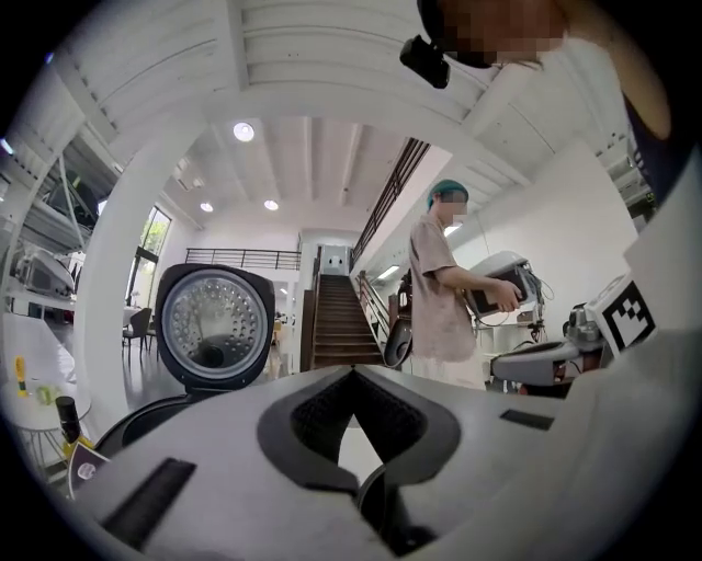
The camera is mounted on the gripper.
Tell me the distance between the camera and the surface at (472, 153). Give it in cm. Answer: 111
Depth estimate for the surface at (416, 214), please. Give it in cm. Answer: 224
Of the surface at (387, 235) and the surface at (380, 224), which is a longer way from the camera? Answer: surface at (380, 224)
